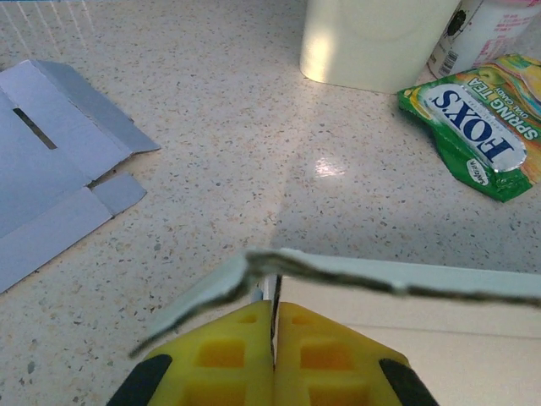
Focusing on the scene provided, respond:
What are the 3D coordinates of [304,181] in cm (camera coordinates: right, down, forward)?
(2.6, -1.6, 24.9)

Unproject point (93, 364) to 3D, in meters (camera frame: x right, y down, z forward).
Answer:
(-0.091, 0.083, 0.167)

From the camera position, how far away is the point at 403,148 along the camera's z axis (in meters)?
0.280

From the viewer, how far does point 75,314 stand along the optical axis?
180 mm

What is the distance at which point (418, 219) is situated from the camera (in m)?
0.237

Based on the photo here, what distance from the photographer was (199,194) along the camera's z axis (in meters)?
0.234

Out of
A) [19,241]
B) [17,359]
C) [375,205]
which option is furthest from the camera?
[375,205]

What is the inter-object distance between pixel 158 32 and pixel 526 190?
0.380 metres

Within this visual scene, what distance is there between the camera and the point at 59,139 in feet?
0.757

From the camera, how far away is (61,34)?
340 millimetres

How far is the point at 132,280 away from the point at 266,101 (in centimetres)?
19.2

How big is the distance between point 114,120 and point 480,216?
289 millimetres

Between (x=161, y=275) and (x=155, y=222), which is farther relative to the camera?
(x=155, y=222)

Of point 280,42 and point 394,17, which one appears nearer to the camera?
point 394,17

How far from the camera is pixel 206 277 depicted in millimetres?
198

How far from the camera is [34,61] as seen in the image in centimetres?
26.1

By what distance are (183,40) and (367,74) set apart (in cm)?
19.8
